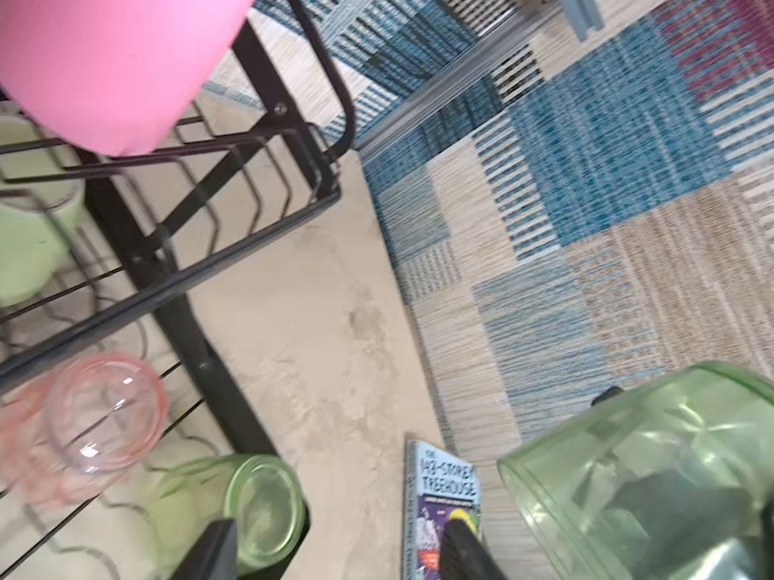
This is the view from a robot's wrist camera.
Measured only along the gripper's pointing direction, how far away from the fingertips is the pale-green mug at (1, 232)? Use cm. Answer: about 14.9cm
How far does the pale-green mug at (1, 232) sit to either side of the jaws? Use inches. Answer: 6.8in to the left
